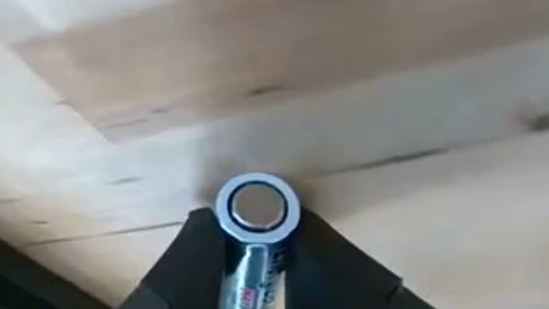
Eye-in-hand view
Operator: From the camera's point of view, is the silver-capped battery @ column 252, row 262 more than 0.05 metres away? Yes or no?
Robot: yes
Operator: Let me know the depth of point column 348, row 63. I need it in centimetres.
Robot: 7.4 centimetres
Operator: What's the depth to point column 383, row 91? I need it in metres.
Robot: 0.079 metres
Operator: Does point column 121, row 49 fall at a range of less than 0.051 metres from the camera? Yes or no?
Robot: no
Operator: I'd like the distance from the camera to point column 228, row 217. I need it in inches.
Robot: 3.7 inches
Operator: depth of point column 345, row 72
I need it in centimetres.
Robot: 7.6 centimetres
